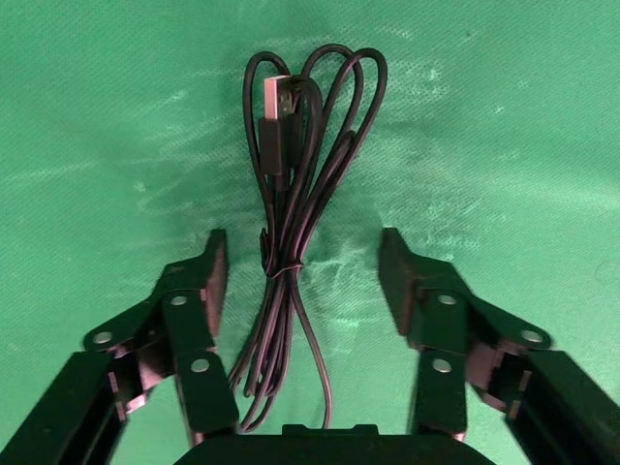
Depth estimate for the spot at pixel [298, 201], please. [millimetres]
152 mm.

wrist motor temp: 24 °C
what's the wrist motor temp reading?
The wrist motor temp reads 24 °C.

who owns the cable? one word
Unknown

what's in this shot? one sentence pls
A bundled black USB cable lies on a green surface between the two black fingers of a gripper.

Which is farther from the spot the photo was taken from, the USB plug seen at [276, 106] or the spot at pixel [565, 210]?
The spot at pixel [565, 210].

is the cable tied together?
Yes, near its middle.

